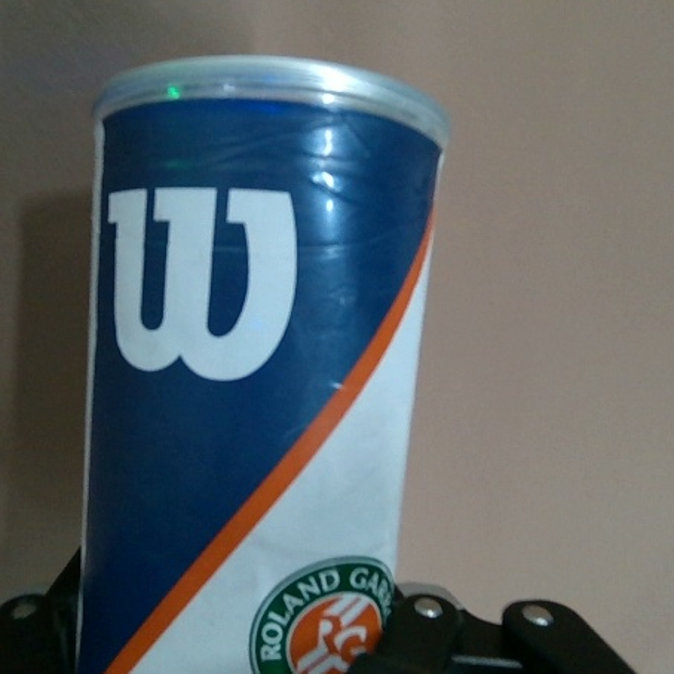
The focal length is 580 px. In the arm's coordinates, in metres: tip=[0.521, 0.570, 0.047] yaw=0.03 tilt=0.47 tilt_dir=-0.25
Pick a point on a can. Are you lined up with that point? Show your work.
Can: pixel (266, 186)
Going straight down, the gripper lands at: (177, 481)
Gap right in the image ≈ -0.011 m (as if seen from straight overhead; perspective puts the point's pixel right of the landing spot)
Gap up in the image ≈ 0.099 m
Image right, in the arm's axes = (cos(yaw), sin(yaw)) = (cos(0.03), sin(0.03)) = (1.000, 0.030)
Image up, in the arm's axes = (-sin(yaw), cos(yaw)) = (-0.030, 1.000)
Move = gap right · image right + gap up · image up = -0.011 · (1.000, 0.030) + 0.099 · (-0.030, 1.000) = (-0.014, 0.099) m
New position = tip + move = (0.521, 0.570) + (-0.014, 0.099) = (0.507, 0.669) m
Distance to move = √((-0.014)² + 0.099²) = 0.100 m
Lined up (within 0.02 m)? 0.100 ≥ 0.02, so no
